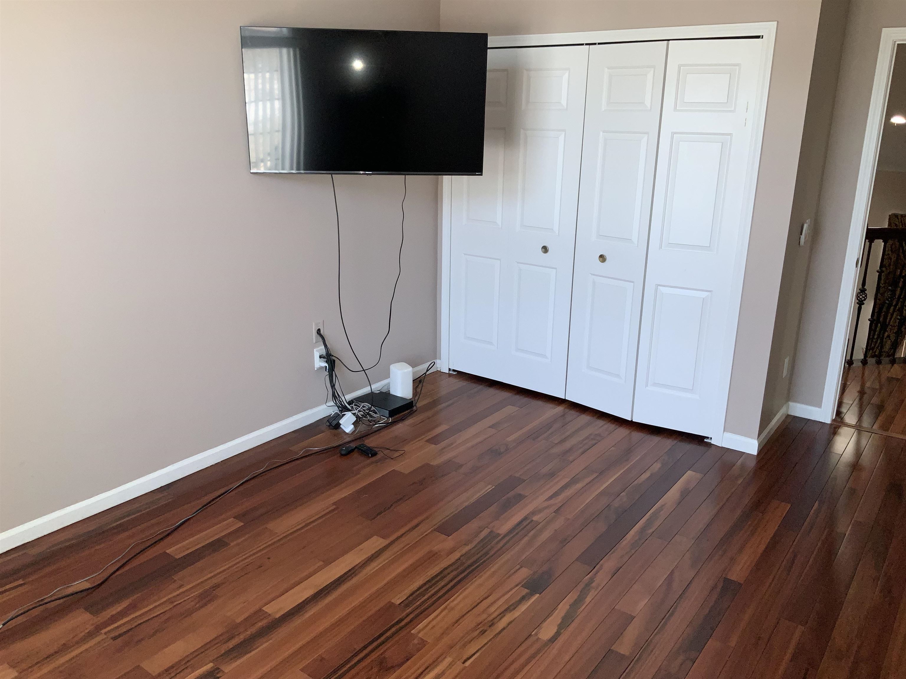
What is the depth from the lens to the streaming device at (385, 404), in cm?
453.2
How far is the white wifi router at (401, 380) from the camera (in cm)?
469.7
